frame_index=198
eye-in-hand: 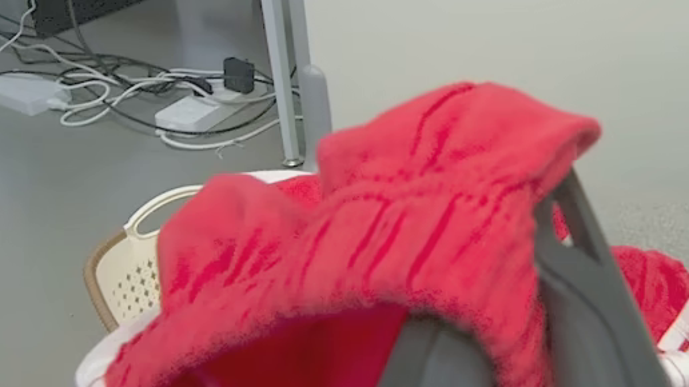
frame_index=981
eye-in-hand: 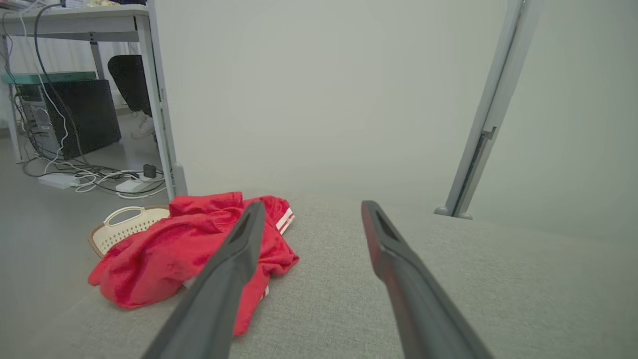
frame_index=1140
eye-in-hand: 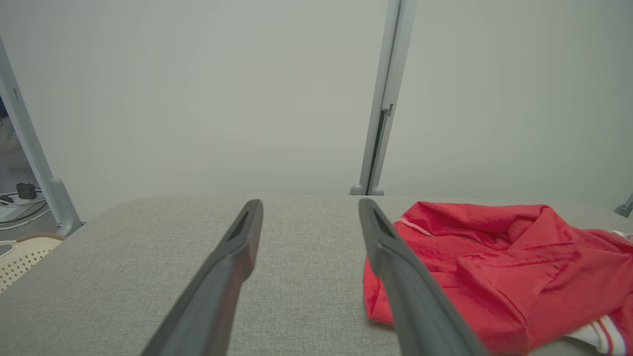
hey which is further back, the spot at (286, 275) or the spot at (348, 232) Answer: The spot at (348, 232) is deeper.
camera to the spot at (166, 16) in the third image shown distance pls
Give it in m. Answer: That's 0.56 metres.
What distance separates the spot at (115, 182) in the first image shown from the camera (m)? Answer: About 1.29 metres from the camera.
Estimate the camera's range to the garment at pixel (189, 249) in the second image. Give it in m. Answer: Roughly 0.23 metres from the viewpoint.
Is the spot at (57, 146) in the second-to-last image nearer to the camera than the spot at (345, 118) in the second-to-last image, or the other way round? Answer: the spot at (345, 118) in the second-to-last image
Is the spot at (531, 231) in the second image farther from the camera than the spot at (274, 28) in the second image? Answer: No.
